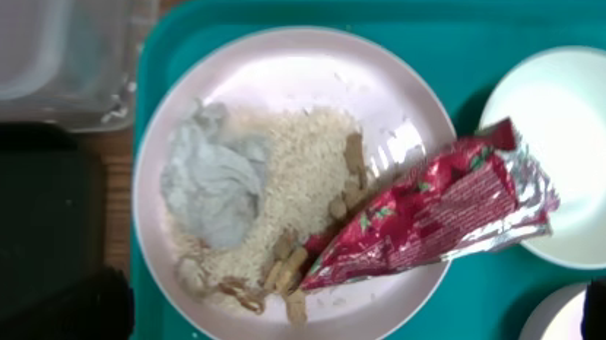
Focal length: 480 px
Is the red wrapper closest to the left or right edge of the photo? right
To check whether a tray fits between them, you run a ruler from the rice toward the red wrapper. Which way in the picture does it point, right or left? right
